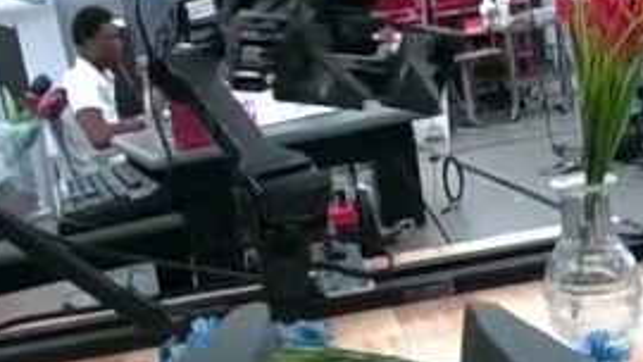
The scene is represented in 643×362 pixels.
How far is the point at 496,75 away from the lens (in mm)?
4921

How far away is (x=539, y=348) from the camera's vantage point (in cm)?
8.8

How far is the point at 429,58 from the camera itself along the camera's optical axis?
1.999 feet

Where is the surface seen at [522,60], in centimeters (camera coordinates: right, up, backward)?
(126.2, 75.2, -488.8)

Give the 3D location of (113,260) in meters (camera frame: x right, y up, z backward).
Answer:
(-0.317, -0.122, -1.152)

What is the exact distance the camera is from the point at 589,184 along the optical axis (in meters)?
0.59

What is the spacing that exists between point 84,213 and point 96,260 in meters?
0.08

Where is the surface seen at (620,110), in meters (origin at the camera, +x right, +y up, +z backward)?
(0.218, 0.051, -0.568)

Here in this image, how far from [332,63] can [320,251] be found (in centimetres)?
42.2

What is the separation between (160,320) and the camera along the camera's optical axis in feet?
2.68

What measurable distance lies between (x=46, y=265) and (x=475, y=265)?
0.47 meters

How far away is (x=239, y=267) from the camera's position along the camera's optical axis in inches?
45.73

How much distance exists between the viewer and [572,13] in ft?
1.78

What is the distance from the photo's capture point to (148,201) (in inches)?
46.46

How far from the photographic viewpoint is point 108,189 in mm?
1260

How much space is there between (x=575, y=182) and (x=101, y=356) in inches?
20.65

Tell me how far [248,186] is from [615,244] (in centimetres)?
34.0

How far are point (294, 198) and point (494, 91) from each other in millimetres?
4370
